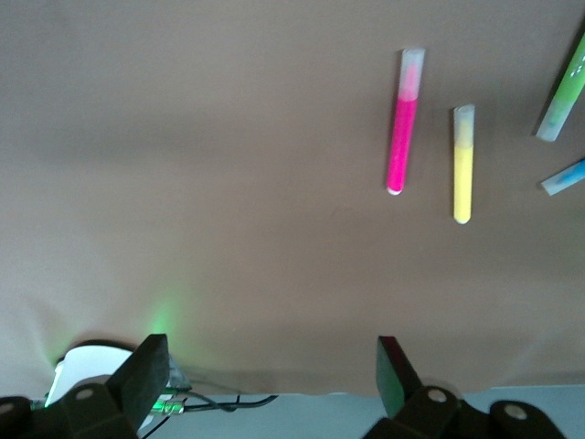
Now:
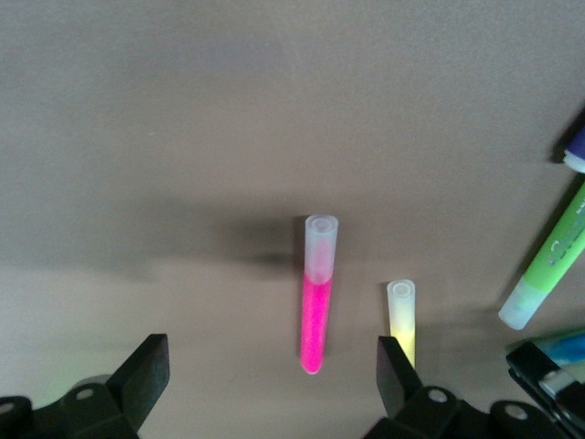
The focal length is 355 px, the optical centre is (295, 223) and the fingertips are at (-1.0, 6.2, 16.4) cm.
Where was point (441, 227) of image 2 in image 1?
[495, 55]
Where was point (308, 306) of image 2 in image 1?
[399, 125]
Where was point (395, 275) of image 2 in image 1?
[461, 101]
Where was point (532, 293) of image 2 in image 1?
[562, 106]
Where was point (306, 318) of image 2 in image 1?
[396, 138]
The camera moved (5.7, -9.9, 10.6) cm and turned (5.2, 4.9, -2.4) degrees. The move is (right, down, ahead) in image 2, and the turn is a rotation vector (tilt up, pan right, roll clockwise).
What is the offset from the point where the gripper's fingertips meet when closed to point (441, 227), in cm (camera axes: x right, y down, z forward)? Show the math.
In image 1: (495, 55)
Lens distortion: small
With the camera's turn undone = (495, 55) rotated by (-5.2, -4.9, 2.4) degrees = (456, 106)
Shift in y = 106 − 227 = -121 px
Pixels from centre = 106 − 223 = -117 px
Depth = (focal length × move down − pixels from centre × move ahead) ÷ shift = (355 × (-9.9) − (-117) × 10.6) ÷ (-121) = (-3514.5 − (-1240.2)) ÷ (-121) = -2274.3 ÷ (-121) = 18.8 cm
Right of the camera = (x − centre x) × depth ÷ focal length = (441 − 295) × 18.8 ÷ 355 = 7.7 cm
Down from the camera = (y − centre y) × depth ÷ focal length = (227 − 223) × 18.8 ÷ 355 = 0.2 cm
From the fingertips = (right, down, depth) − fingertips = (7.7, 0.2, 18.8) − (-1.0, 6.2, 16.4) = (8.7, -6.0, 2.4) cm
Would closing now pinch that exact spot? no
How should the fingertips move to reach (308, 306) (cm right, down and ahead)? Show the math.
In image 1: (399, 125)
Lens distortion: small
With the camera's turn undone = (399, 125) rotated by (-5.2, -4.9, 2.4) degrees = (368, 164)
Shift in y = 164 − 306 = -142 px
Pixels from centre = 164 − 223 = -59 px
Depth = (focal length × move down − pixels from centre × move ahead) ÷ shift = (355 × (-9.9) − (-59) × 10.6) ÷ (-142) = (-3514.5 − (-625.4)) ÷ (-142) = -2889.1 ÷ (-142) = 20.3 cm
Right of the camera = (x − centre x) × depth ÷ focal length = (308 − 295) × 20.3 ÷ 355 = 0.7 cm
Down from the camera = (y − centre y) × depth ÷ focal length = (306 − 223) × 20.3 ÷ 355 = 4.7 cm
From the fingertips = (right, down, depth) − fingertips = (0.7, 4.7, 20.3) − (-1.0, 6.2, 16.4) = (1.7, -1.5, 3.9) cm
Would closing now pinch that exact spot? no
